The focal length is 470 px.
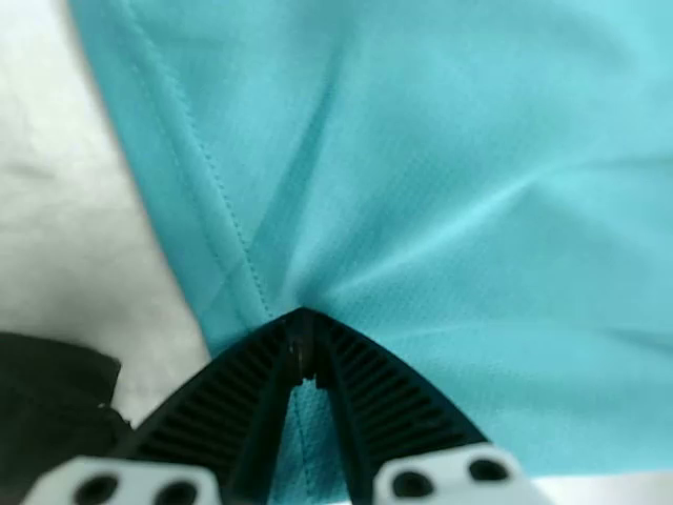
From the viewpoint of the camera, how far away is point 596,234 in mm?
131

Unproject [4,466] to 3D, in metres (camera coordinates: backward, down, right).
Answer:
(-0.093, 0.043, -0.066)

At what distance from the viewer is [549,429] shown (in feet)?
0.471

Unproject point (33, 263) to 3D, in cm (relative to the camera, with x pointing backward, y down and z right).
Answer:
(-11.0, 0.3, -7.0)

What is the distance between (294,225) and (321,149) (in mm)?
19

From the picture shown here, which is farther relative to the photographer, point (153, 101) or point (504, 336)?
point (504, 336)

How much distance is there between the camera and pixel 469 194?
12.0 centimetres

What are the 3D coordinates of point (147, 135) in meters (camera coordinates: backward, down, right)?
(-0.101, -0.025, -0.040)

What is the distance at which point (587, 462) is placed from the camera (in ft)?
0.484

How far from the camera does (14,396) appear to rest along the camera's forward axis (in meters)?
0.099

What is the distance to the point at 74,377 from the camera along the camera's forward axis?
113mm

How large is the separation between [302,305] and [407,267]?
29mm

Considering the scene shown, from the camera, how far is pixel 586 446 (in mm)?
147

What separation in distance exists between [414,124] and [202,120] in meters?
0.048

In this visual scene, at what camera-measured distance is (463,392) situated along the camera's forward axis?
0.136 m

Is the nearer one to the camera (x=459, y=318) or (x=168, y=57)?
(x=168, y=57)

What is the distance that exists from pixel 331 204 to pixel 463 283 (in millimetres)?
43

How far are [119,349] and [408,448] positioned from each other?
3.08 inches

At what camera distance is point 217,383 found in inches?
3.80

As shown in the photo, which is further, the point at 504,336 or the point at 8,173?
the point at 504,336

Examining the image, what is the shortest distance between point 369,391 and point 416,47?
7.5 cm
